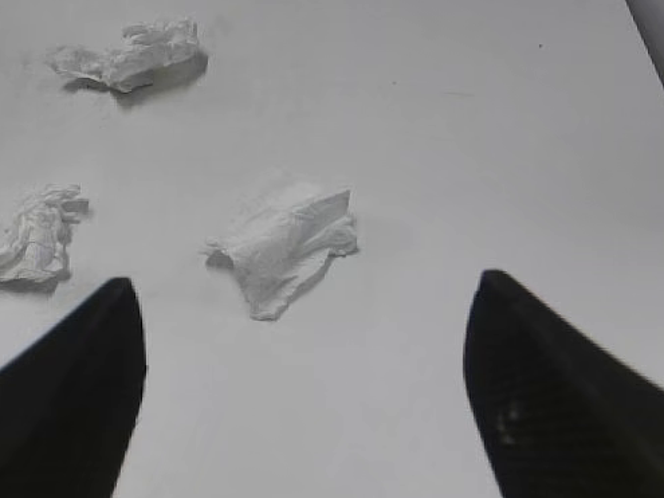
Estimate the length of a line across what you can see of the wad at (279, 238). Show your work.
Physical size: about 7.5 cm
Edges: (235, 276), (335, 191)
Apparent size = sqrt((335 - 235)^2 + (276 - 191)^2) = 131 px
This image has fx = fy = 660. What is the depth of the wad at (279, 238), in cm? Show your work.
Distance from the camera = focal length * physical size / apparent size = 660 * 7.5 / 131 = 37.8 cm
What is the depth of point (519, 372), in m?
0.10
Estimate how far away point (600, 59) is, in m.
0.50
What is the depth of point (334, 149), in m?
0.43
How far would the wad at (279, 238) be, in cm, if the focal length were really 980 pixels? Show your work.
Distance from the camera = focal length * physical size / apparent size = 980 * 7.5 / 131 = 56.1 cm
